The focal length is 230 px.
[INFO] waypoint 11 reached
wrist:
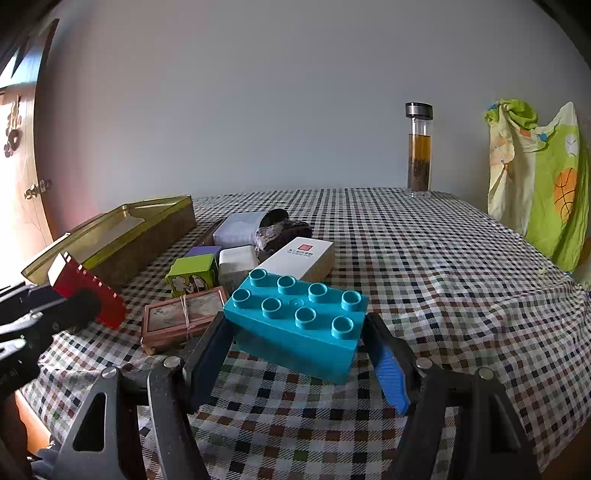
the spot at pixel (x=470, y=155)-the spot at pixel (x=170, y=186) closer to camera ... the spot at pixel (x=470, y=155)
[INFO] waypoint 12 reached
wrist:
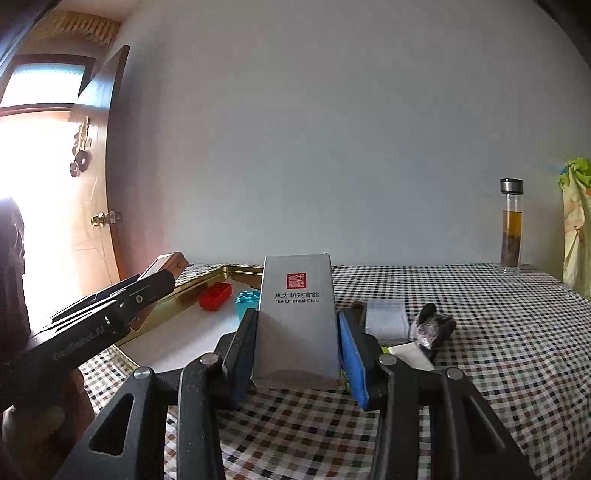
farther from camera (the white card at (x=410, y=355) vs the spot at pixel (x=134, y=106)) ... the spot at pixel (x=134, y=106)
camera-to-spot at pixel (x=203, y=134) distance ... 65.0 centimetres
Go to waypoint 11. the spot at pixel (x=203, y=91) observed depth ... 46.6 centimetres
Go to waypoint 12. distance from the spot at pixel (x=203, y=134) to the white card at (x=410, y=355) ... 76.4 centimetres
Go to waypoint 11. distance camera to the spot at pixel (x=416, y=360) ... 7.1 centimetres
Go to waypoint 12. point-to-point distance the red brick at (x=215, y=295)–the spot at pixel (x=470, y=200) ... 58.2 centimetres
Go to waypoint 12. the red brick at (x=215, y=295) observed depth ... 35.0 centimetres
